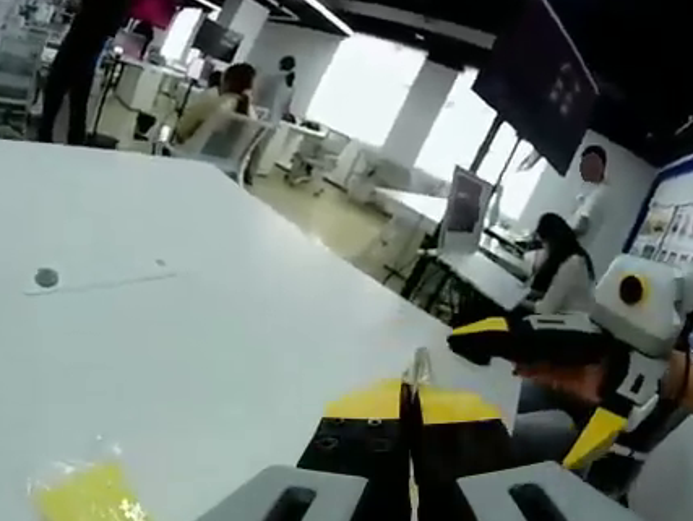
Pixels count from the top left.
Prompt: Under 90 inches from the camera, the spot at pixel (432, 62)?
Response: no

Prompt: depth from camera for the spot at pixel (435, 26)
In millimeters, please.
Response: 3563

